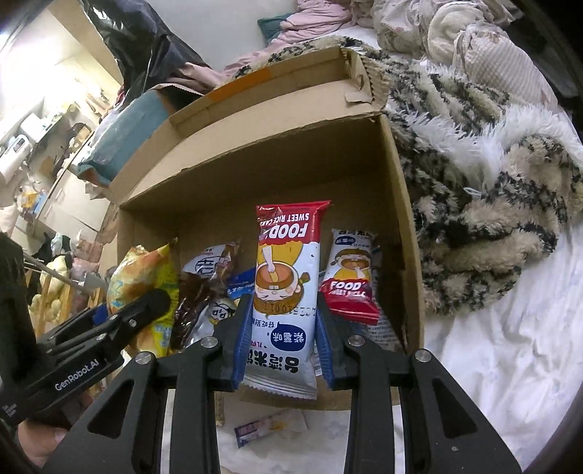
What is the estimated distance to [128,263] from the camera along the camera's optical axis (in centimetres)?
13.1

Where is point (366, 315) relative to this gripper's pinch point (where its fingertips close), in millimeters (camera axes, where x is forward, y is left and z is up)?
(0, -51, -9)

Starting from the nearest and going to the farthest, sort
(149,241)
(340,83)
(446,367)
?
(446,367), (340,83), (149,241)

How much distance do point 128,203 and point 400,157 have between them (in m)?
0.29

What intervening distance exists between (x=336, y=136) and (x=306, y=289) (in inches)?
4.15

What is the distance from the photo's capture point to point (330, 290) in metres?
0.14

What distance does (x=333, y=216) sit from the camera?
22.3 cm

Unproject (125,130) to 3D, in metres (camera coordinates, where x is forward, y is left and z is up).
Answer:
(0.471, 0.453, 0.325)

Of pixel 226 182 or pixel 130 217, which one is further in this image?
pixel 130 217

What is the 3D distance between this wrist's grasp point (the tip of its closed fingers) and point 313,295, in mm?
32

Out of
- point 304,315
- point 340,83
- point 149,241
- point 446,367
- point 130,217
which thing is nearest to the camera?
point 304,315

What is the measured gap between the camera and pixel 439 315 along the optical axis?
0.17 meters

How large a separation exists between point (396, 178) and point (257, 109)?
0.625 feet

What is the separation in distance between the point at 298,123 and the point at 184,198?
14.8 centimetres

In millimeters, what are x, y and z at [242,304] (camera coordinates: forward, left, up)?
(109, 20, -31)

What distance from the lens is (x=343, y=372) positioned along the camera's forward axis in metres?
0.07

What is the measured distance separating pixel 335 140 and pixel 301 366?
0.14 m

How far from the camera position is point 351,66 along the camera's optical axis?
18.0 cm

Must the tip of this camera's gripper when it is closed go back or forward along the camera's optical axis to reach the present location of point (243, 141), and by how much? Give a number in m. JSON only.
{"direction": "forward", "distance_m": 0.024}

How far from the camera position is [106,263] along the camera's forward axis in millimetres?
1589

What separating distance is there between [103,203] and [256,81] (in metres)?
2.85

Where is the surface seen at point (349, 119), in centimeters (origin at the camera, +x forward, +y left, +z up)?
(12.1, -4.2, 7.8)

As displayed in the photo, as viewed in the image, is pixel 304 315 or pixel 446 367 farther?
pixel 446 367

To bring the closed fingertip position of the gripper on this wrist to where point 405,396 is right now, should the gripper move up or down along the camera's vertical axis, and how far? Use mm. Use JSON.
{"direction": "down", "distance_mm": 19}

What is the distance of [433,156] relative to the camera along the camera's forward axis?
170 mm

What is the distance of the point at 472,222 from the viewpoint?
12.6 centimetres

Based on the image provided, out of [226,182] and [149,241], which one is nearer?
[226,182]
